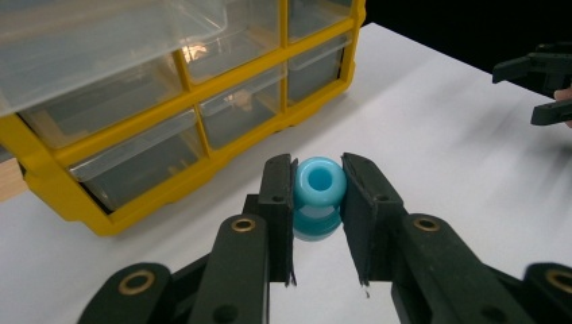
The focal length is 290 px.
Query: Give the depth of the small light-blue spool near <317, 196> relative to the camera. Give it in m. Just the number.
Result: 0.09
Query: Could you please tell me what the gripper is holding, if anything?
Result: A small light-blue spool-like object
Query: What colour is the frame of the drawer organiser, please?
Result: The frame of the drawer organiser is yellow.
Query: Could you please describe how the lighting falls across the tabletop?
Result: The tabletop is fairly evenly lit, with some soft shadows on the right-hand side.
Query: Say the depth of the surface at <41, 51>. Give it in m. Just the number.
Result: 0.16
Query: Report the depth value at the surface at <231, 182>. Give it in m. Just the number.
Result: 0.36
